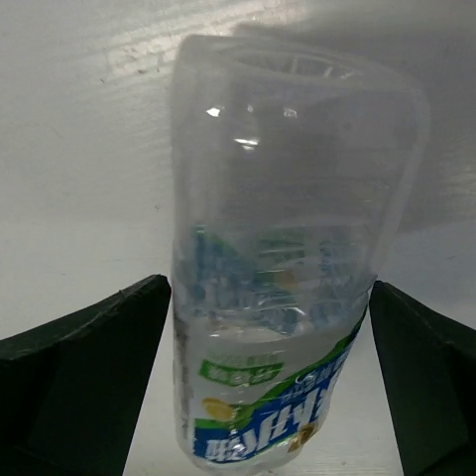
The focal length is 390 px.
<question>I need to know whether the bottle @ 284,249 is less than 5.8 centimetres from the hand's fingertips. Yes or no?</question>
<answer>Yes.</answer>
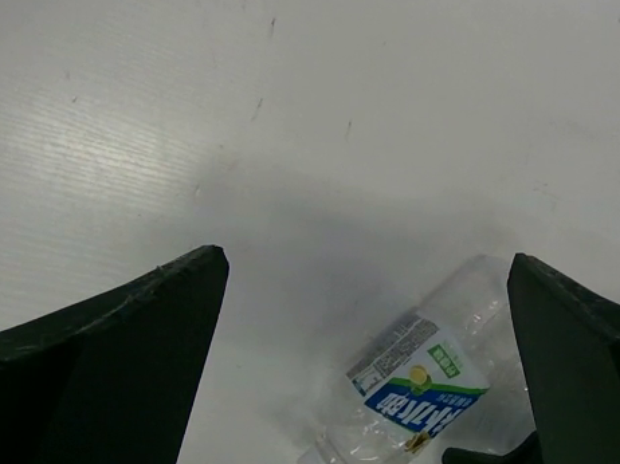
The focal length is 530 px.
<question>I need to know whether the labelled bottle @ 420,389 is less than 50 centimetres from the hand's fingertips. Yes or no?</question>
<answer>Yes.</answer>
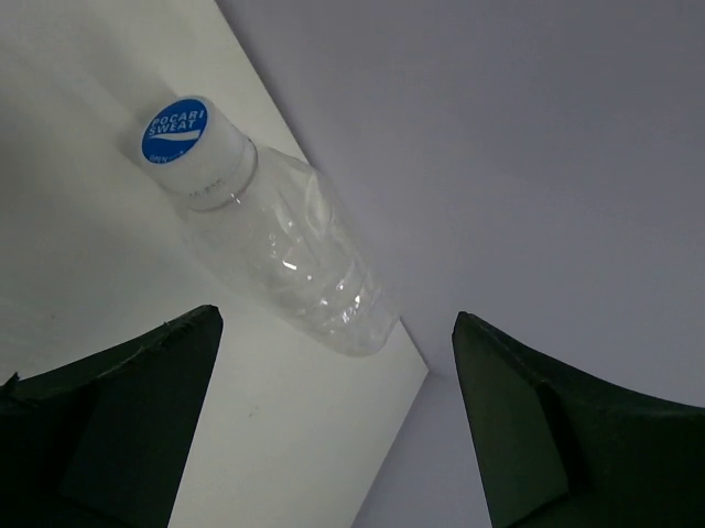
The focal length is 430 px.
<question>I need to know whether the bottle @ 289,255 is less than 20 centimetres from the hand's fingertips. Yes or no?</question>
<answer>Yes.</answer>
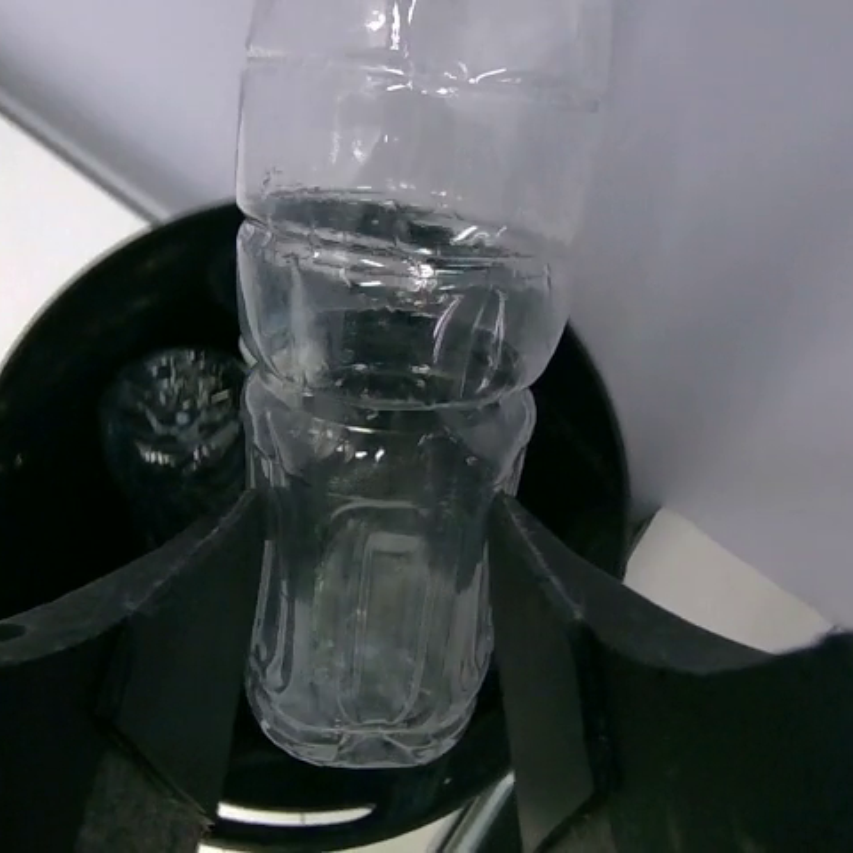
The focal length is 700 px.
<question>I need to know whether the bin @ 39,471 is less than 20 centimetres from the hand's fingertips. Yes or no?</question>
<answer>Yes.</answer>
